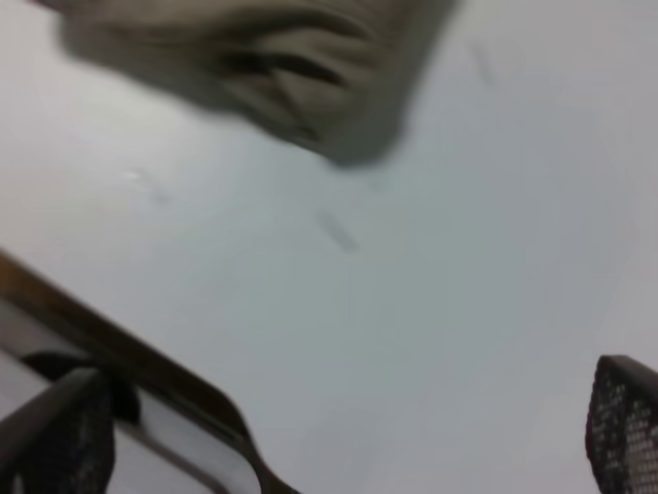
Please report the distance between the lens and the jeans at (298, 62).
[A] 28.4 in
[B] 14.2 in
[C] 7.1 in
B
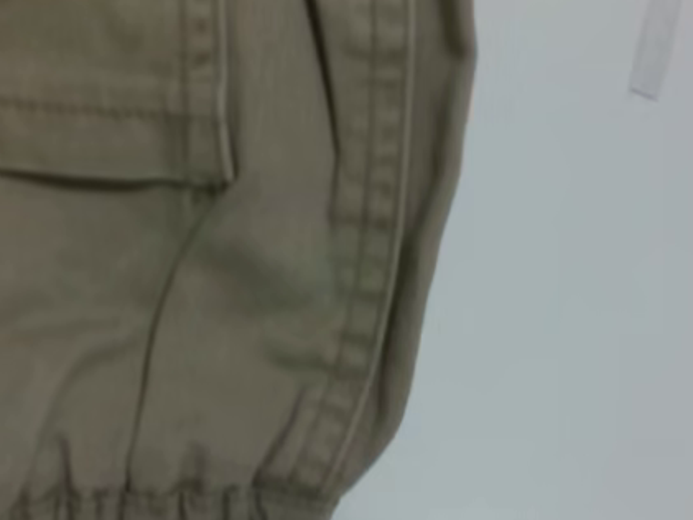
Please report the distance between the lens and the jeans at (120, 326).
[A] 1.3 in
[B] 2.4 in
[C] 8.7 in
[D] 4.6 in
C
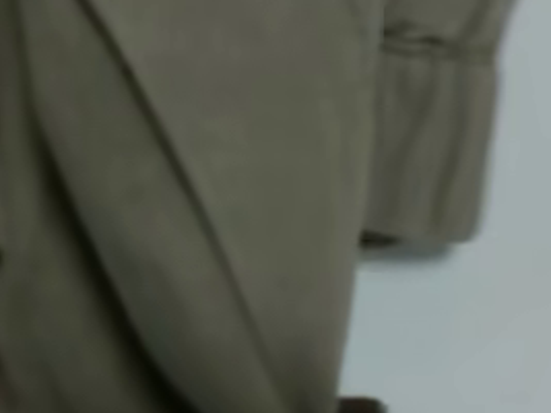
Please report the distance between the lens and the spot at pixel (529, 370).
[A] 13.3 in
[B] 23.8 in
A
